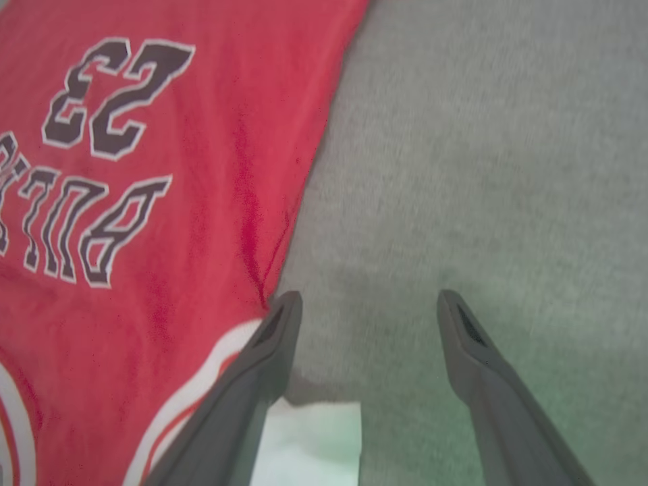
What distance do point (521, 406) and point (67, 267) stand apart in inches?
8.89

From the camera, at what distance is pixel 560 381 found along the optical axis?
110mm

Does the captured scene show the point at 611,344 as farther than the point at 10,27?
No

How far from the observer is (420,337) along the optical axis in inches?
5.08

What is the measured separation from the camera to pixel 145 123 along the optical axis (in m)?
0.20

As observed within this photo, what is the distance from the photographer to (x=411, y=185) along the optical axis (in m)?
0.14

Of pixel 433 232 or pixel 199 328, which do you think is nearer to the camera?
pixel 433 232

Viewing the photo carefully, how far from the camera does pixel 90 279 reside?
0.19 metres

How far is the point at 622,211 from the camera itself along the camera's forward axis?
0.372ft

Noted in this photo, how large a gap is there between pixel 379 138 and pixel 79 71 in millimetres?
214

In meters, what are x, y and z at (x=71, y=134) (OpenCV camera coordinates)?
(-0.156, -0.067, 0.220)

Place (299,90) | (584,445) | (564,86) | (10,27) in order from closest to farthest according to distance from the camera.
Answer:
(584,445)
(564,86)
(299,90)
(10,27)

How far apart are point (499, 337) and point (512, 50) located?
0.423 feet

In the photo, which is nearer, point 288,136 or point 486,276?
point 486,276

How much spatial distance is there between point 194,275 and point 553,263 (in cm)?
15.7

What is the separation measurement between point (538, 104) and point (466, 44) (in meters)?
0.05

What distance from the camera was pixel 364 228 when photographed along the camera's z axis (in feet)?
0.47

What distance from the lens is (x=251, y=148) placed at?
0.562ft

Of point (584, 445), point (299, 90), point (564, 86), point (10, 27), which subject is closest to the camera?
point (584, 445)

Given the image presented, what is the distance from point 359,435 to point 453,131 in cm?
13.3

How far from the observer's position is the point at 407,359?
0.13 meters

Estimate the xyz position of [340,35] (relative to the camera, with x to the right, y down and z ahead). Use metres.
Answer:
(0.009, -0.105, 0.168)

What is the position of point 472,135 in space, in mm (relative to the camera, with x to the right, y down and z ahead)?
(65, -47, 139)
